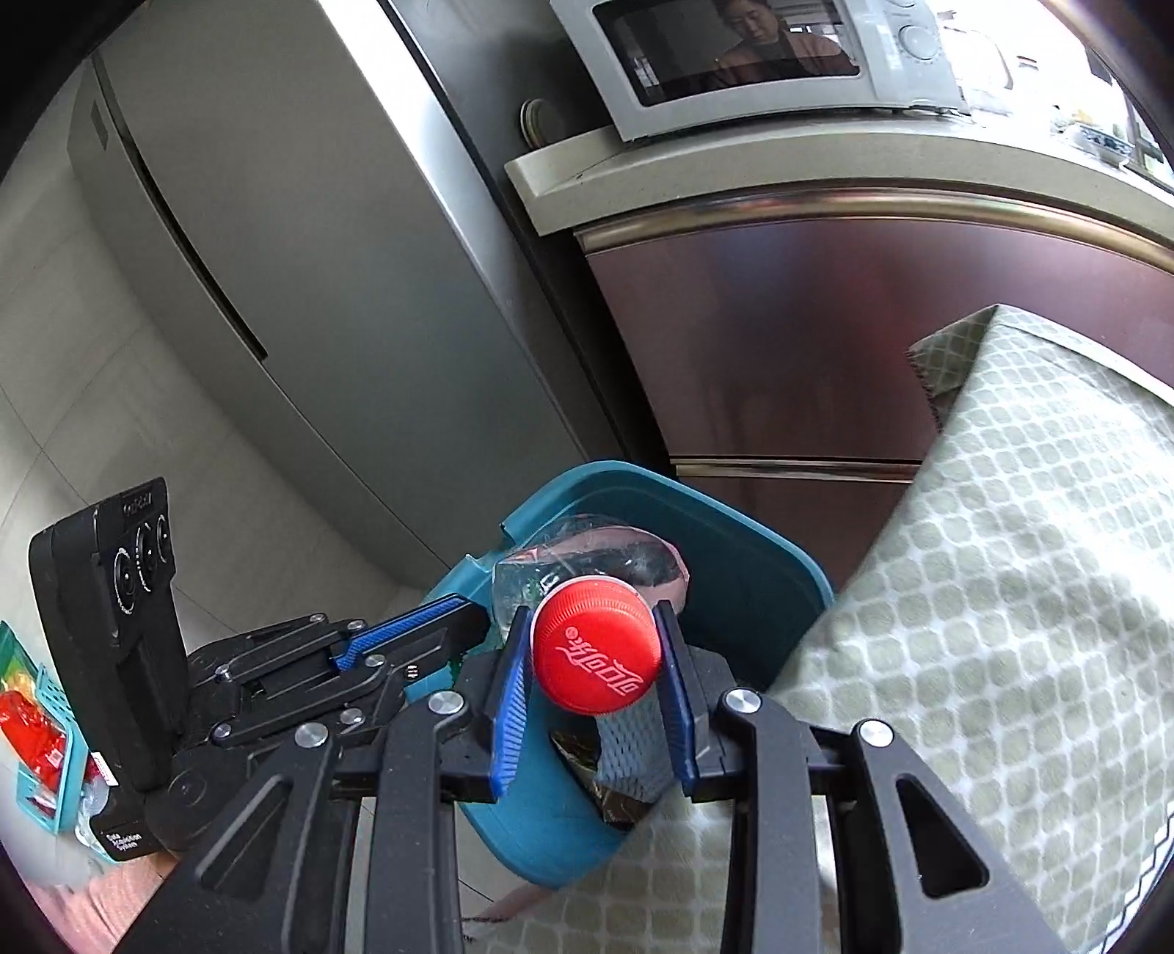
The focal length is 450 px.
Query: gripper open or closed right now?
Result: It's partly open, with its jaws on either side of a red cap.
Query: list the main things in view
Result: gripper, red cap, teal bin, microwave, patterned cloth, cabinets
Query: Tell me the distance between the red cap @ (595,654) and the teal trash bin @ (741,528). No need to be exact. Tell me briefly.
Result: 13 centimeters
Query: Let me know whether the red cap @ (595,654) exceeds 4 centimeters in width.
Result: no
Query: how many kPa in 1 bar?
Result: 100 kPa
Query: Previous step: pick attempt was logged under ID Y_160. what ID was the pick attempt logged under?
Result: The pick attempt was logged under Y_160.
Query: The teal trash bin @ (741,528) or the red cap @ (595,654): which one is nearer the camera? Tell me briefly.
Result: Closer: the red cap
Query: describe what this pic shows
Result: A gripper in a kitchen has a red cap between its jaws above a teal bin, with a microwave on the counter and a patterned cloth to the right.
